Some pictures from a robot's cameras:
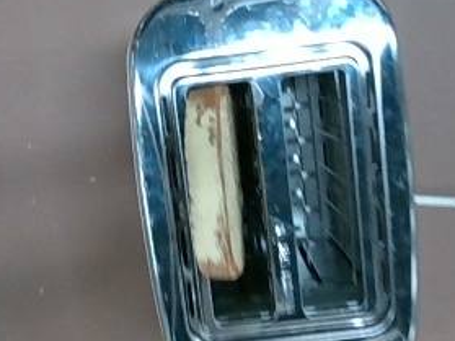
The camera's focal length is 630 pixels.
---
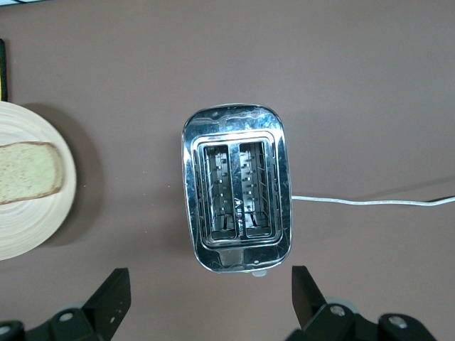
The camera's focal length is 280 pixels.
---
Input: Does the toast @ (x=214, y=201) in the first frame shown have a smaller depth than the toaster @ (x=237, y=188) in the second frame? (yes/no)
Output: Yes
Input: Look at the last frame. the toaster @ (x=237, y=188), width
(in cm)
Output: 15.3 centimeters
